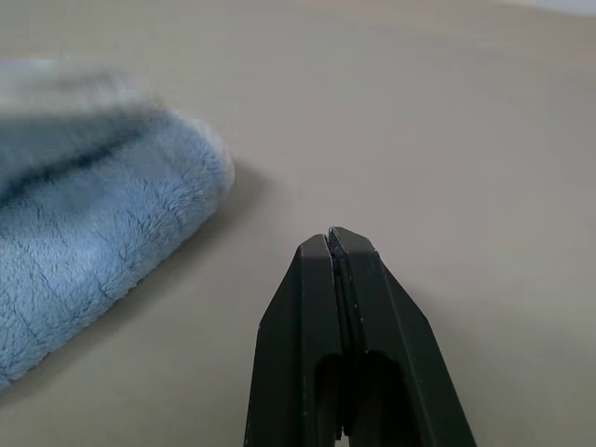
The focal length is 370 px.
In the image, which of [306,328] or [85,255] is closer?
[306,328]

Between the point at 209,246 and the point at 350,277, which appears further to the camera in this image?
the point at 209,246

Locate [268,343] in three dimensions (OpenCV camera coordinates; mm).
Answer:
(-4, 20, 61)

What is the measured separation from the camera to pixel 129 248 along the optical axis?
0.414 feet

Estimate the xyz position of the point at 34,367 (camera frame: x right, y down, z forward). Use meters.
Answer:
(-0.081, 0.045, 0.114)

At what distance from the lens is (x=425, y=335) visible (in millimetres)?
62

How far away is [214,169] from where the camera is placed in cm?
14.1

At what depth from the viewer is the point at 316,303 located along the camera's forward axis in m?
0.065

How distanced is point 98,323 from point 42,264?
0.027 meters

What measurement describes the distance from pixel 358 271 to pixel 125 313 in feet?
0.295

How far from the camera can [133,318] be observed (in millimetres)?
122

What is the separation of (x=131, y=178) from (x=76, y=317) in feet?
0.166

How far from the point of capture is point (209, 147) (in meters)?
0.142

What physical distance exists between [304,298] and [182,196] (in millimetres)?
83

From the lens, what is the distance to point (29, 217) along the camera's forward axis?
126 mm

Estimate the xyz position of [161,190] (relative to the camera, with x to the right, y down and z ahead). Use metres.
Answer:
(-0.047, -0.012, 0.132)

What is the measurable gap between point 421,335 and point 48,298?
116mm

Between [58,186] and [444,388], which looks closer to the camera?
[444,388]

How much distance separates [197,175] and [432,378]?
0.107 metres

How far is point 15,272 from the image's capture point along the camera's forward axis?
0.392ft

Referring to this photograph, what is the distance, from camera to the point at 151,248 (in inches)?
5.10
